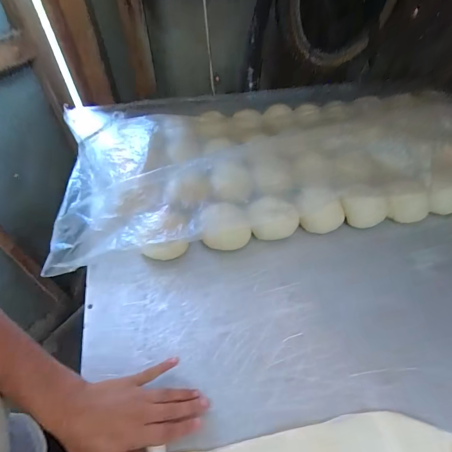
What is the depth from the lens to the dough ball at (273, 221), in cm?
53.9
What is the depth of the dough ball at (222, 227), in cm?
52.6
